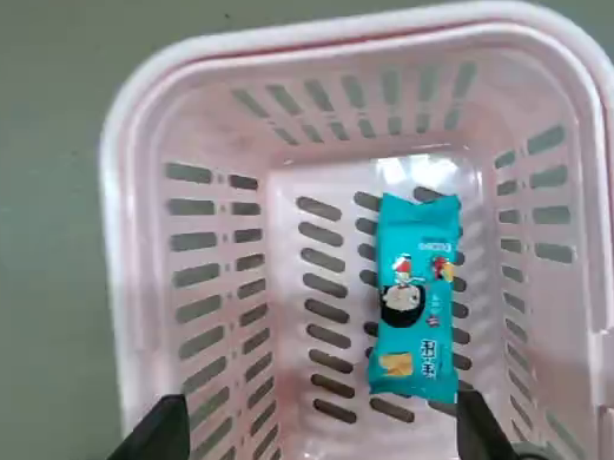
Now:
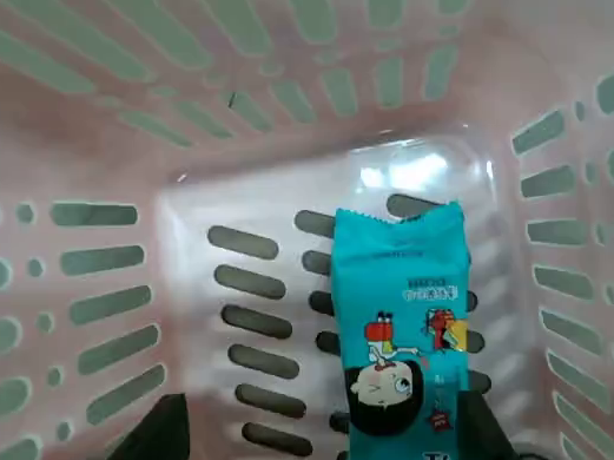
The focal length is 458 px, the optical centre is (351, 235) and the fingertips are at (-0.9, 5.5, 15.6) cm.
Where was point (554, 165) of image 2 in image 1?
[510, 178]
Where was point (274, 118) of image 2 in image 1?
[352, 135]
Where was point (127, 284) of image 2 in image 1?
[253, 226]
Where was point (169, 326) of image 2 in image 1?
[270, 255]
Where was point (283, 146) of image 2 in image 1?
[353, 149]
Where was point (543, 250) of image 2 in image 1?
[504, 227]
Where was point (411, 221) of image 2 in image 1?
[428, 204]
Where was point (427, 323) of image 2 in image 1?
[431, 264]
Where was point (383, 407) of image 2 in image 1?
[400, 311]
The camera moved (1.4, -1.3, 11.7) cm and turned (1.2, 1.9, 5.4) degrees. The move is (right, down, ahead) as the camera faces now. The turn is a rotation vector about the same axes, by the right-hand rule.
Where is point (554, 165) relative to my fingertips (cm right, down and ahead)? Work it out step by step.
Same point in image 1: (510, 178)
Lens distortion: small
Without the rotation = (510, 178) rotated by (-1.2, -1.9, -5.4) degrees = (487, 174)
Disparity in x = 487 − 554 = -67 px
Pixels from centre = 487 − 351 = 136 px
Depth = (focal length × move right − pixels from centre × move ahead) ÷ disparity = (458 × 1.4 − 136 × 11.7) ÷ (-67) = (641.2 − 1591.2) ÷ (-67) = -950 ÷ (-67) = 14.2 cm
Right of the camera = (x − centre x) × depth ÷ focal length = (554 − 351) × 14.2 ÷ 458 = 6.3 cm
Down from the camera = (y − centre y) × depth ÷ focal length = (165 − 235) × 14.2 ÷ 458 = -2.2 cm
From the fingertips = (right, down, depth) − fingertips = (6.3, -2.2, 14.2) − (-0.9, 5.5, 15.6) = (7.2, -7.7, -1.4) cm
Between the fingers? no
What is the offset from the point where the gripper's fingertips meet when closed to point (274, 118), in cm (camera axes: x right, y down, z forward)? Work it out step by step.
Same point in image 1: (352, 135)
Lens distortion: small
Without the rotation = (352, 135) rotated by (-1.2, -1.9, -5.4) degrees = (328, 146)
Disparity in x = 328 − 274 = 54 px
Pixels from centre = 328 − 351 = -23 px
Depth = (focal length × move right − pixels from centre × move ahead) ÷ disparity = (458 × 1.4 − (-23) × 11.7) ÷ 54 = (641.2 − (-269.1)) ÷ 54 = 910.3 ÷ 54 = 16.9 cm
Right of the camera = (x − centre x) × depth ÷ focal length = (274 − 351) × 16.9 ÷ 458 = -2.8 cm
Down from the camera = (y − centre y) × depth ÷ focal length = (118 − 235) × 16.9 ÷ 458 = -4.3 cm
From the fingertips = (right, down, depth) − fingertips = (-2.8, -4.3, 16.9) − (-0.9, 5.5, 15.6) = (-1.9, -9.8, 1.3) cm
Between the fingers? no
